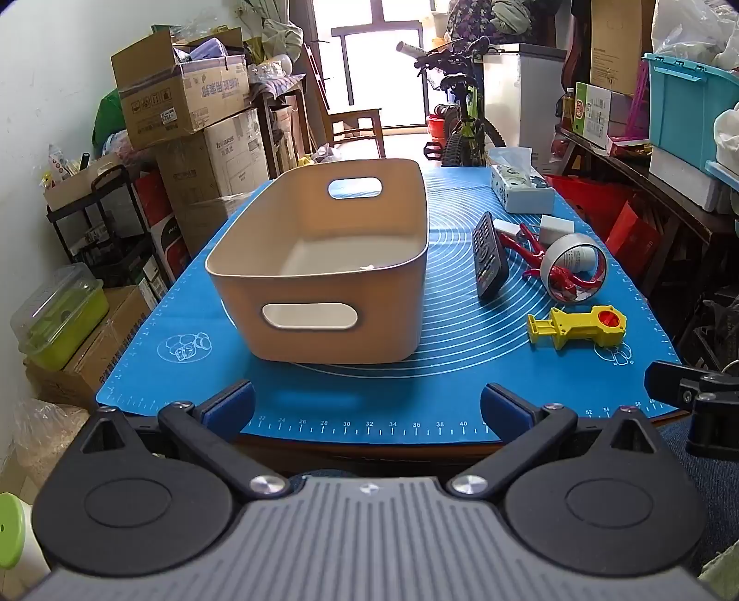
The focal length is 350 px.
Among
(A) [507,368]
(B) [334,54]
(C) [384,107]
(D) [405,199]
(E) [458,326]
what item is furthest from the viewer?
(C) [384,107]

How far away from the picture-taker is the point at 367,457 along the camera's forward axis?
26.7cm

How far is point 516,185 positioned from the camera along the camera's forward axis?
1.756 feet

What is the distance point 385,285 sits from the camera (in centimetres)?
25.6

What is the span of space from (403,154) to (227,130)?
1.71 metres

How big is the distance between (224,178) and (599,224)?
133.9 cm

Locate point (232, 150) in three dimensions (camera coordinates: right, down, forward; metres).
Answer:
(-0.501, -0.546, 1.087)

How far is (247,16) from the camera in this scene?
1.48 m

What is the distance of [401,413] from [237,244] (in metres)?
0.24

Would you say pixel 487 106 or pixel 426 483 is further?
pixel 487 106

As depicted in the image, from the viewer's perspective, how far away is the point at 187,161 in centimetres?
98.9

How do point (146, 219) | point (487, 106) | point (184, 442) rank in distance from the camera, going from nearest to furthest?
point (184, 442), point (146, 219), point (487, 106)

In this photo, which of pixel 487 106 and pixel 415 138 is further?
pixel 415 138

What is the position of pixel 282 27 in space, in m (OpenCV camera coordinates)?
(-0.520, -1.598, 1.493)

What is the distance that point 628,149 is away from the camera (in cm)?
78.0

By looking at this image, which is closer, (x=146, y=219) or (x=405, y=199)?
(x=405, y=199)

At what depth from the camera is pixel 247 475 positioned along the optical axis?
0.06 m

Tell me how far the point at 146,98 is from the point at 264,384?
1.03 metres

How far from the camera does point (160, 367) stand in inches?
13.87

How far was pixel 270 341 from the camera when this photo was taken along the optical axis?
31.4 centimetres

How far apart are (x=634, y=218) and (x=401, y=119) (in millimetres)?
2857

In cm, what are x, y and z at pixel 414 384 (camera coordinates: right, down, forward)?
(4.0, 7.6, 30.9)

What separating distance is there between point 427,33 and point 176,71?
260.8 centimetres
